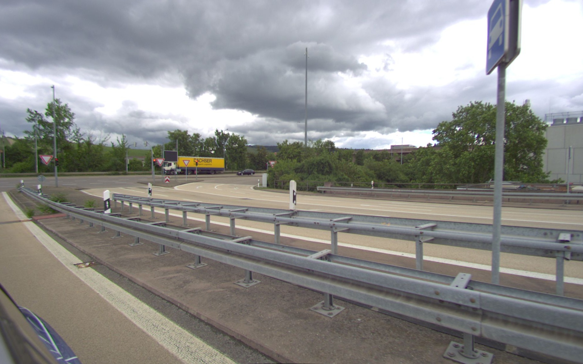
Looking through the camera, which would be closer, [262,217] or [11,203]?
[262,217]

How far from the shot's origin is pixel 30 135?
5539 centimetres

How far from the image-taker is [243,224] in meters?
9.07

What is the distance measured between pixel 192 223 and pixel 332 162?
95.2 ft

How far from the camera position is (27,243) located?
7.37m

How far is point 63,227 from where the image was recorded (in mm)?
9599

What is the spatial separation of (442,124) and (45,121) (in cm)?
7107

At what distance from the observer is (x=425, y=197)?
832 inches

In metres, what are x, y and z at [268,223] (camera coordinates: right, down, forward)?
(-0.55, 1.24, 9.09)

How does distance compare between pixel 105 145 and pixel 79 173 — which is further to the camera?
pixel 105 145

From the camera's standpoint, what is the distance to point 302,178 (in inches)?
1395

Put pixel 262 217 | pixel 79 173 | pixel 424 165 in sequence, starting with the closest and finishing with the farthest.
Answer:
pixel 262 217 < pixel 424 165 < pixel 79 173

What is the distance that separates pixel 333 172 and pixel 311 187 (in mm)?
5204

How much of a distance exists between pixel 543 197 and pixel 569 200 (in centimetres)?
137

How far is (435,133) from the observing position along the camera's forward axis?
5220 cm

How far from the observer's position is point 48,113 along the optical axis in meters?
56.1

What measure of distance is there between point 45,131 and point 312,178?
2122 inches

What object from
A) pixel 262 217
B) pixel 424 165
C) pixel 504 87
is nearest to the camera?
pixel 504 87

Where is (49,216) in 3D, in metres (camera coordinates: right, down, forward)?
(-9.87, 1.42, 12.56)

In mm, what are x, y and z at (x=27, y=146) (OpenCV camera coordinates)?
(-47598, -6101, 55502)

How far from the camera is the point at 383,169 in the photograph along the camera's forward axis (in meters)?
68.5

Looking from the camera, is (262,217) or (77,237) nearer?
(262,217)

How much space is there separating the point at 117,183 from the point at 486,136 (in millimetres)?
52788
